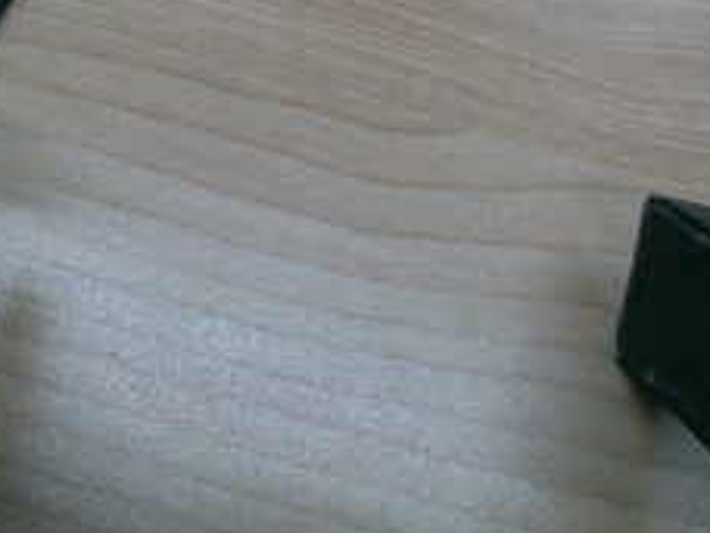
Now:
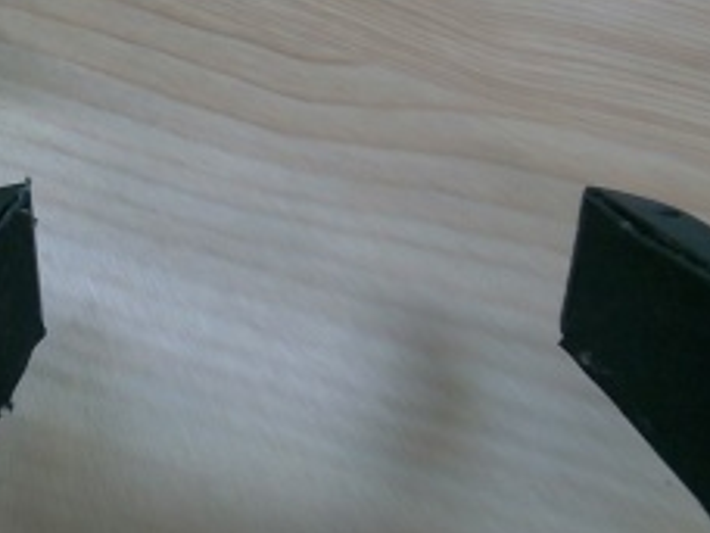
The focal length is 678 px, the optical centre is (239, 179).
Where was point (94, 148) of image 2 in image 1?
[113, 262]
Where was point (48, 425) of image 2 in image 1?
out of view
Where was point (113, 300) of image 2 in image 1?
[143, 486]
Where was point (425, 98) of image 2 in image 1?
[550, 173]
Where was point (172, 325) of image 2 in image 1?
[227, 522]
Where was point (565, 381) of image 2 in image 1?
out of view
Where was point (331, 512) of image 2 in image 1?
out of view
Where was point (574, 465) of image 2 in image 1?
out of view
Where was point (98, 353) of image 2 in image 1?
out of view
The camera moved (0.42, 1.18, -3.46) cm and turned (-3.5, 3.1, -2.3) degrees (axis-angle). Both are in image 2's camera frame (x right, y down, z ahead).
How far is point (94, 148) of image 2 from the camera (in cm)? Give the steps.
Match in image 1: (113, 262)
Lens distortion: small
Corrected for the turn = (113, 262) rotated by (3.5, -3.1, 2.3) degrees = (73, 215)
Parallax in y = 215 − 148 = 67 px
Pixels from centre = 215 − 179 = 36 px
Depth = (focal length × move down − pixels from centre × move ahead) ÷ parallax = (678 × 1.18 − 36 × (-3.46)) ÷ 67 = (800.04 − (-124.56)) ÷ 67 = 924.6 ÷ 67 = 13.8 cm
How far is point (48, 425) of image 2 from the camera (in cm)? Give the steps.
Match in image 1: out of view, so can't triangulate
Depth ≈ 11.5 cm
